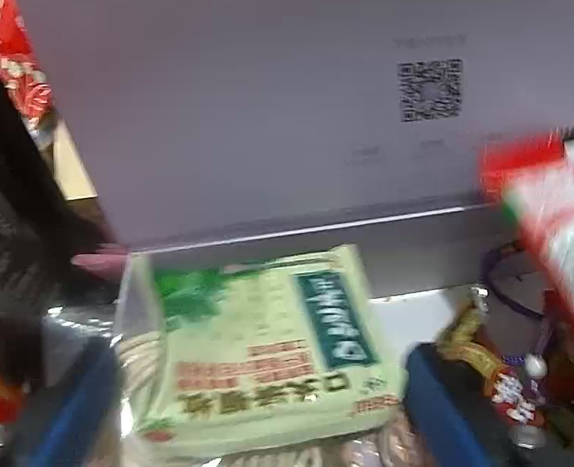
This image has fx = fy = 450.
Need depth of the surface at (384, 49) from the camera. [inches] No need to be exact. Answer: about 4 in
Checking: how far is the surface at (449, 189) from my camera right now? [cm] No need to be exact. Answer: about 14 cm
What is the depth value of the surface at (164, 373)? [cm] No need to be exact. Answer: about 11 cm
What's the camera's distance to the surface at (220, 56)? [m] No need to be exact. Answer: about 0.11 m
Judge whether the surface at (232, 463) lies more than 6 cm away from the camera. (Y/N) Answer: Y
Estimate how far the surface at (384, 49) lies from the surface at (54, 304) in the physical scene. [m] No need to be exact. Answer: about 0.18 m
